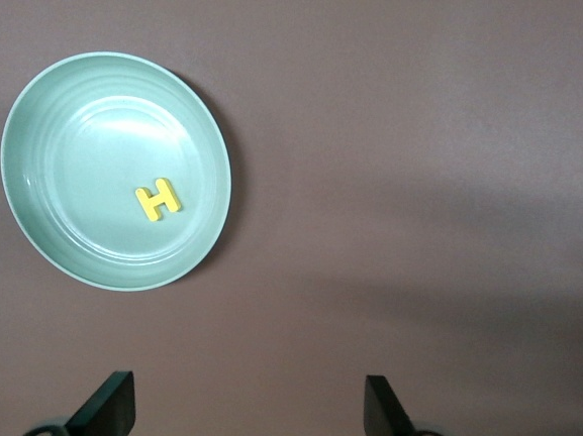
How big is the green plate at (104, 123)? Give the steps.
Real size ≈ 19.9 cm
Edges: (115, 52), (115, 289)
Apparent size = 289 - 52 = 237 px
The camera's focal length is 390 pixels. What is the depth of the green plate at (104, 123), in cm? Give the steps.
Depth = focal length × real size / apparent size = 390 × 19.9 / 237 = 32.7 cm
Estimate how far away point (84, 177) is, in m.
0.352
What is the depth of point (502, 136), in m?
0.327
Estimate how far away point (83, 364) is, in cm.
40.8
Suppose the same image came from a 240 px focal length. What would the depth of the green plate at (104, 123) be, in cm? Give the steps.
Depth = focal length × real size / apparent size = 240 × 19.9 / 237 = 20.2 cm
